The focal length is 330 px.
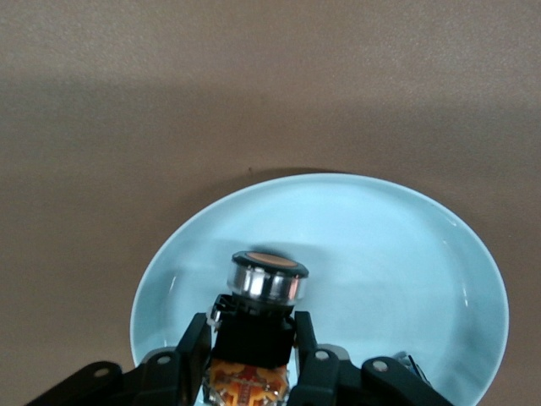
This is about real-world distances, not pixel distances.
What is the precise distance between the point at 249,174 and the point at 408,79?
0.079m

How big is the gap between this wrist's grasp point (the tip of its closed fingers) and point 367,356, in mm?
68

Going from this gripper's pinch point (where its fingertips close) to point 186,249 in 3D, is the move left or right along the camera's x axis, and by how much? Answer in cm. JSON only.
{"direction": "left", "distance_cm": 3.0}

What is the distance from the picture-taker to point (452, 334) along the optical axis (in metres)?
0.172

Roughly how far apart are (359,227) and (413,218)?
2.5cm

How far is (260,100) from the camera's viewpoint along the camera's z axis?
0.457ft

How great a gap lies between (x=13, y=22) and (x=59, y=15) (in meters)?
0.019

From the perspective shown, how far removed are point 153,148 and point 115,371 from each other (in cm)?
9.0

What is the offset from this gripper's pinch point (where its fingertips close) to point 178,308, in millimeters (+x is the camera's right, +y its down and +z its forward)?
(-38, -10, 3)

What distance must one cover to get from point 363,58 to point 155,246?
128mm

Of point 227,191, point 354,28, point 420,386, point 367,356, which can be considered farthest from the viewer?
point 367,356

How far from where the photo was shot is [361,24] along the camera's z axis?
0.424 feet

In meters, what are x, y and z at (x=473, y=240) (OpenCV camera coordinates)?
(0.088, 0.015, 0.142)

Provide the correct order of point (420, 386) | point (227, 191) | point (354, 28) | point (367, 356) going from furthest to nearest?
1. point (367, 356)
2. point (227, 191)
3. point (354, 28)
4. point (420, 386)

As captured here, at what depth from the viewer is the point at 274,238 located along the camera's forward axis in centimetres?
15.6

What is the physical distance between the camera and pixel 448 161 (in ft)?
0.484

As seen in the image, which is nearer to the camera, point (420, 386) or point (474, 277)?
point (420, 386)

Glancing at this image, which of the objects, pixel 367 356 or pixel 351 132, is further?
pixel 367 356

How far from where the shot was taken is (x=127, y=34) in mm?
131

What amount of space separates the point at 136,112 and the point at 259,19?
0.213 ft

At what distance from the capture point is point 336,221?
0.153 m

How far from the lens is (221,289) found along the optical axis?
0.166m

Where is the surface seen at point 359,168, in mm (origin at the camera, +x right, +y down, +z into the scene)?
(39, -17, 149)

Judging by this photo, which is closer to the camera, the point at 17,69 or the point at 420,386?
the point at 420,386

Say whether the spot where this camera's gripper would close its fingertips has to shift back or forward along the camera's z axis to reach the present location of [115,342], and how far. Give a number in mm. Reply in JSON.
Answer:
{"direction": "forward", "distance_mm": 19}

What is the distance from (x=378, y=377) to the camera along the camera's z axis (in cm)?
10.2

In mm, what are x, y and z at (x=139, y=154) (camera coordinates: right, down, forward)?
(-61, -24, 148)
